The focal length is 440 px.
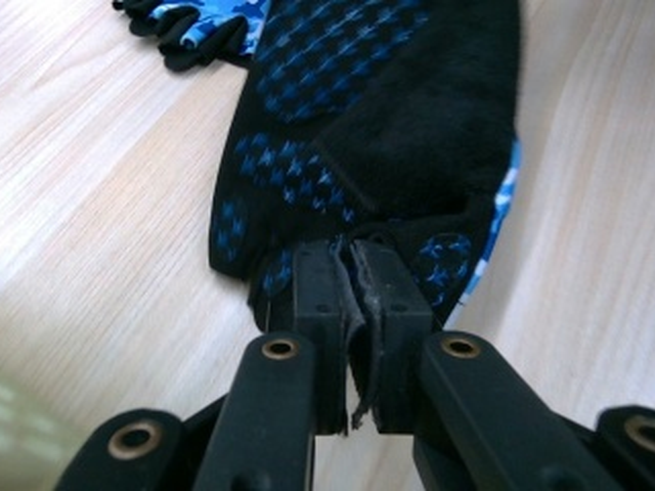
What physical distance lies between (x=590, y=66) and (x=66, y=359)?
218mm

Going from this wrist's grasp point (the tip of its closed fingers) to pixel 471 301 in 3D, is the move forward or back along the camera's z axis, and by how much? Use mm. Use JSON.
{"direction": "forward", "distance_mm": 22}

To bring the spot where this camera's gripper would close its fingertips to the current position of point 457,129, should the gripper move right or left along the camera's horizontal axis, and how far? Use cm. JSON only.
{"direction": "right", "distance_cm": 2.2}

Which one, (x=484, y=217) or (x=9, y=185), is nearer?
(x=484, y=217)

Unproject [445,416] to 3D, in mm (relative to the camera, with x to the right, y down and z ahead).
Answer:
(15, 22, 58)

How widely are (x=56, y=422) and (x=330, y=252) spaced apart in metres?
0.096

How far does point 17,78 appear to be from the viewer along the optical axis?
0.661 feet

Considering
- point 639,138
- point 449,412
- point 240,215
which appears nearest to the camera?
point 449,412

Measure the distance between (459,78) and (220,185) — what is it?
0.220 feet

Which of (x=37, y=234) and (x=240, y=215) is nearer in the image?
(x=240, y=215)

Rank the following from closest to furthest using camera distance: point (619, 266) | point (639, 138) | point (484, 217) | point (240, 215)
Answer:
point (484, 217) < point (240, 215) < point (619, 266) < point (639, 138)

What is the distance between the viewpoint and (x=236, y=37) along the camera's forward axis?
190 mm

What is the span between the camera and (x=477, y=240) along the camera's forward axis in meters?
0.092

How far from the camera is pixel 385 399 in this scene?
7.2cm

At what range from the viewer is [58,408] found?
125 millimetres

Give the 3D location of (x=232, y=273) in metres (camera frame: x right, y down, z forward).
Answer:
(-0.030, 0.009, 0.137)

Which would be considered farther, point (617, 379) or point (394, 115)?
point (617, 379)

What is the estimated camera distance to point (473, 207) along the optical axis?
0.092 meters

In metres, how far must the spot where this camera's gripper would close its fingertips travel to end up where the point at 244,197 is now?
0.033

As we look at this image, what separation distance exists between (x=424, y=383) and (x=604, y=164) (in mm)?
132

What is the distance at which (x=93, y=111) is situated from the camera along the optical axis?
0.612 feet

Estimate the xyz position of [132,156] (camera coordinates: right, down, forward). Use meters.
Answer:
(-0.078, -0.035, 0.172)

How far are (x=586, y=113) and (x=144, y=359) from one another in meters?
0.176

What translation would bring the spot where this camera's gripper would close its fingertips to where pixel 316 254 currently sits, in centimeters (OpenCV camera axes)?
(-0.7, -0.4, -1.9)

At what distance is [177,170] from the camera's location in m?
0.167

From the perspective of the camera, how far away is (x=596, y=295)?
13.3 cm

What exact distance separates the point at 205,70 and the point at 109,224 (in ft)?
0.274
